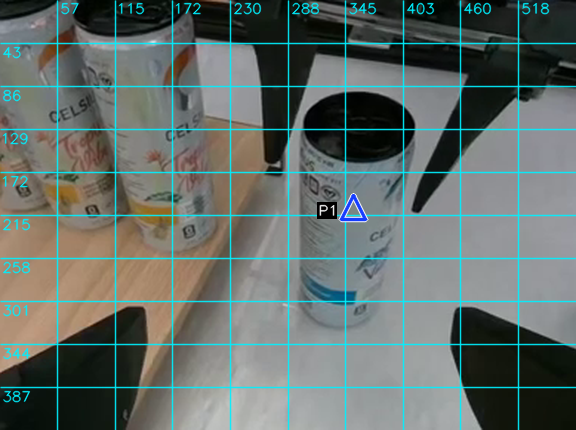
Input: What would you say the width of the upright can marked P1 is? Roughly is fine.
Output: 5 cm
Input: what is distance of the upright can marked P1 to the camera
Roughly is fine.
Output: 24 cm
